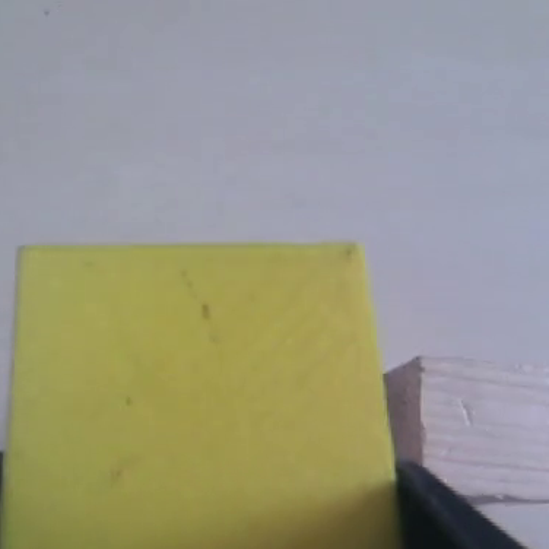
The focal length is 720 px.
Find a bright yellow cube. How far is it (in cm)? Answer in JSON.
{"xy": [199, 466], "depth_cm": 9.8}
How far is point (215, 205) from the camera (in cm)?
32.3
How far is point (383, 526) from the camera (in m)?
0.10
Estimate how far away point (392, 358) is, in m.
0.31
